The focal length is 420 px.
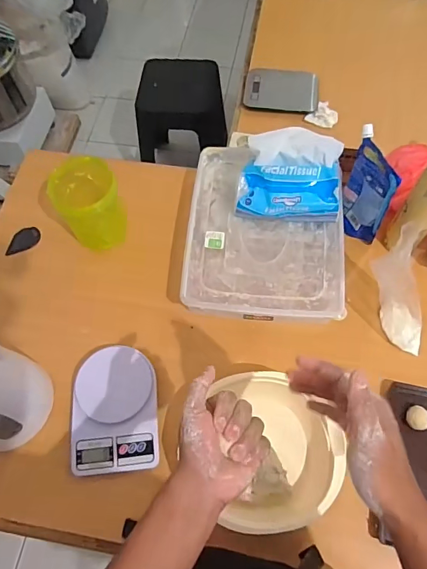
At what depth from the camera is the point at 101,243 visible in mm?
786

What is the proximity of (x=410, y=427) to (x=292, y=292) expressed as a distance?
0.936ft

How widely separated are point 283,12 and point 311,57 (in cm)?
18.5

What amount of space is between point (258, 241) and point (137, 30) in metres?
1.976

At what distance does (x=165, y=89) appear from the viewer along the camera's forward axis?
1431mm

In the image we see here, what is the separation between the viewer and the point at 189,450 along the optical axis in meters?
0.386

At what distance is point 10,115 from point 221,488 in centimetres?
169.1

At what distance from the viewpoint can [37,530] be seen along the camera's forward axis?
0.676m

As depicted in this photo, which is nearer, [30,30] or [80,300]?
[80,300]

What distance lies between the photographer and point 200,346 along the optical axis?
2.482 feet

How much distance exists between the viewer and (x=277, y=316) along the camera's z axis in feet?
2.392

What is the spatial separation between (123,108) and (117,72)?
19.6 cm

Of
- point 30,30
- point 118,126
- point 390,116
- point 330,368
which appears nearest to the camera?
point 330,368

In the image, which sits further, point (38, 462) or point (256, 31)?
point (256, 31)

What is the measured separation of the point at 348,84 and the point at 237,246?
2.014 ft

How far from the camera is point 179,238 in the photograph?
2.800 feet

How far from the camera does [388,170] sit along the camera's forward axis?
0.674 m

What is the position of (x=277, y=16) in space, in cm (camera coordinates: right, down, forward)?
(17.8, -74.3, 115.4)

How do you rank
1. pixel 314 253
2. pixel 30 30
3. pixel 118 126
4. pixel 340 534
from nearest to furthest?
pixel 340 534 < pixel 314 253 < pixel 30 30 < pixel 118 126

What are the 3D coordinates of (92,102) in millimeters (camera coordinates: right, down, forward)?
(-575, -863, 1970)

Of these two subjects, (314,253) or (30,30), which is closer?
(314,253)

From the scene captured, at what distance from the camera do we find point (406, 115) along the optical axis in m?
1.002

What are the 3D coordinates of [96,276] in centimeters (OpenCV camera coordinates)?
(-22.1, -1.5, 78.6)
